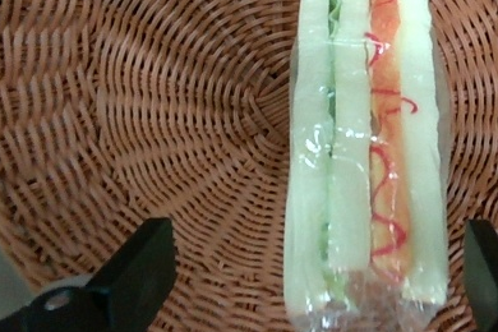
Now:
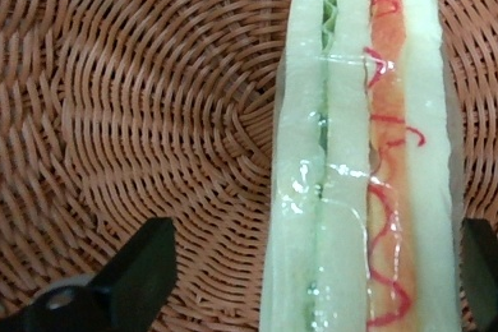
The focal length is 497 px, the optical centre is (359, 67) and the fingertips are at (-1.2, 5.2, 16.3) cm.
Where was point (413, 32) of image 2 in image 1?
[406, 18]
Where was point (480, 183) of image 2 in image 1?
[471, 154]
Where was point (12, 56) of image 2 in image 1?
[54, 49]
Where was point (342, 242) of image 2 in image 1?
[350, 189]
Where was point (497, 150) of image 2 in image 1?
[486, 124]
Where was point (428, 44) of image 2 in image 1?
[419, 28]
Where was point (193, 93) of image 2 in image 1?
[214, 79]
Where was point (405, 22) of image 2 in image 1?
[399, 10]
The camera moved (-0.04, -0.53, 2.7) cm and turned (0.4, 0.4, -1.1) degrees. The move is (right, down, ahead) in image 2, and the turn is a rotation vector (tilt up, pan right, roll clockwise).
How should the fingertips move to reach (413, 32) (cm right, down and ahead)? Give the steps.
Same point in image 1: (406, 18)
Lens distortion: small, but the shift is too small to rely on once the turn is undone
Estimated depth ≈ 15.6 cm
Right of the camera = (x - centre x) × depth / focal length = (413 - 359) × 15.6 / 497 = 1.7 cm
Down from the camera = (y - centre y) × depth / focal length = (32 - 67) × 15.6 / 497 = -1.1 cm
From the fingertips = (right, down, depth) - fingertips = (1.7, -1.1, 15.6) - (-1.2, 5.2, 16.3) = (2.9, -6.3, -0.7) cm
Between the fingers? no
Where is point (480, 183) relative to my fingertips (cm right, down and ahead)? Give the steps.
Same point in image 1: (471, 154)
Lens distortion: small
With the camera's turn undone = (471, 154) rotated by (-0.4, -0.4, 1.1) degrees = (466, 160)
Parallax in y = 160 - 183 = -23 px
Pixels from centre = 160 - 67 = 93 px
Depth = (focal length × move down - pixels from centre × move ahead) / parallax = (497 × (-0.53) - 93 × 2.7) / (-23) = (-263.41 - 251.1) / (-23) = -514.51 / (-23) = 22.4 cm
Right of the camera = (x - centre x) × depth / focal length = (480 - 359) × 22.4 / 497 = 5.5 cm
Down from the camera = (y - centre y) × depth / focal length = (183 - 67) × 22.4 / 497 = 5.2 cm
From the fingertips = (right, down, depth) - fingertips = (5.5, 5.2, 22.4) - (-1.2, 5.2, 16.3) = (6.7, 0.0, 6.1) cm
Between the fingers? no
